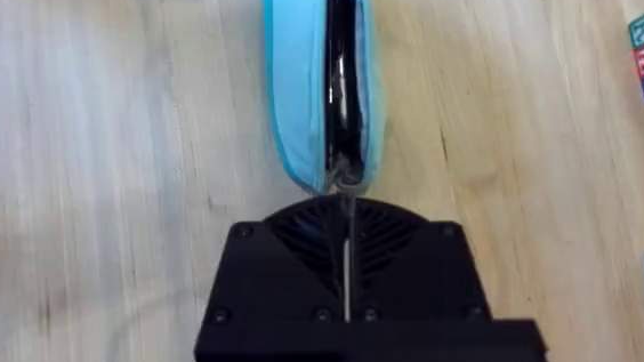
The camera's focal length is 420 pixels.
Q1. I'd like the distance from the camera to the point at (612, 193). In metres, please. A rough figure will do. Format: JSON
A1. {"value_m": 0.39}

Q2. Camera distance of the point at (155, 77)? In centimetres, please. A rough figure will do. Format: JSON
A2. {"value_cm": 35}

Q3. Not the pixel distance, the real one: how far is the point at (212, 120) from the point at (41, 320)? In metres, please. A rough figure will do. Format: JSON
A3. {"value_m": 0.20}

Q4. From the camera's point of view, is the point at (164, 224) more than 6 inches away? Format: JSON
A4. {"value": true}

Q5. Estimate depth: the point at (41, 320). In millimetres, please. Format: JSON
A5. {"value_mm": 325}

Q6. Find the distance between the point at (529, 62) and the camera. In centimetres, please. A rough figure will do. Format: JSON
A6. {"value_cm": 40}

